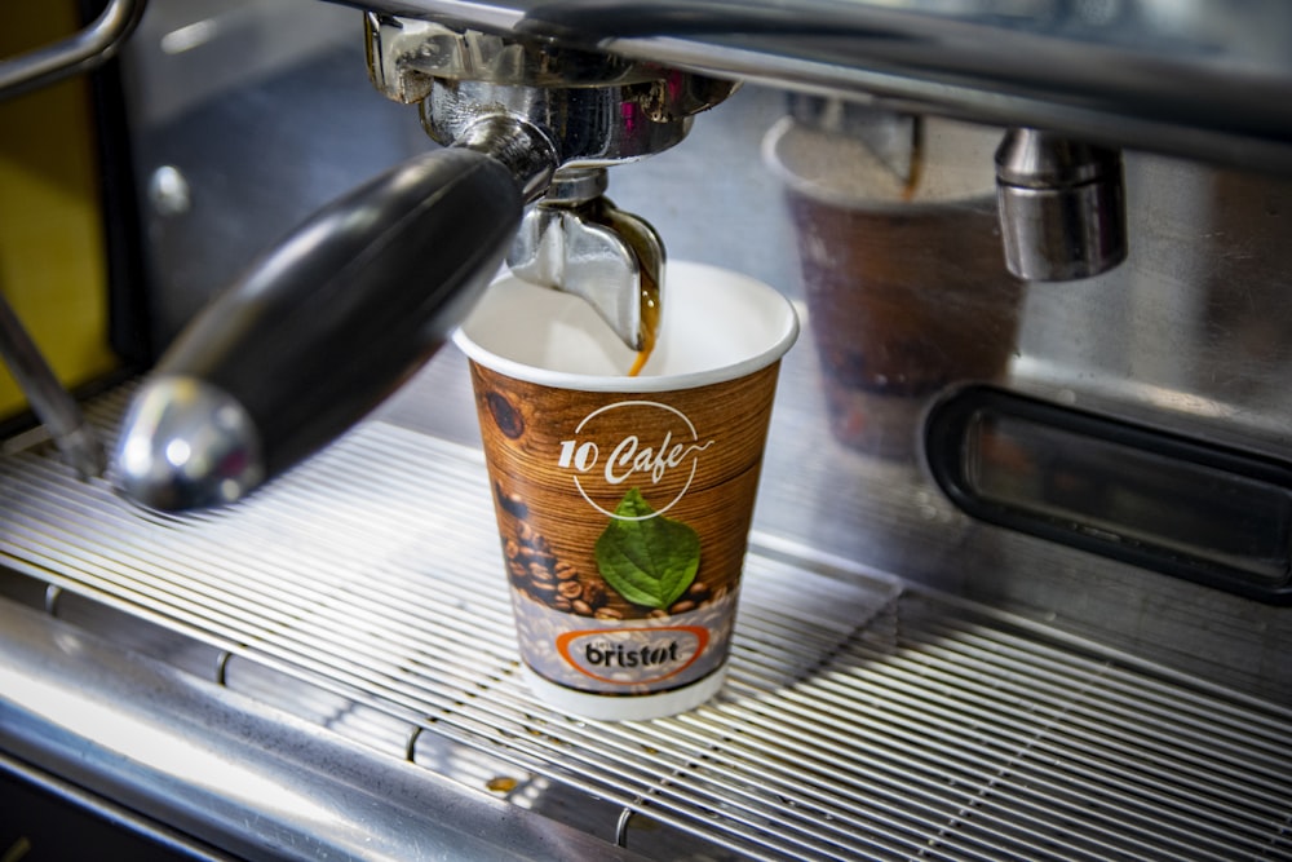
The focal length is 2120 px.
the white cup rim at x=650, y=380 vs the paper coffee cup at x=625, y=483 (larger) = The paper coffee cup
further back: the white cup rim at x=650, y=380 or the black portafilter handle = The white cup rim
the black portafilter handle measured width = 3 cm
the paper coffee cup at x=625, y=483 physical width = 7 cm
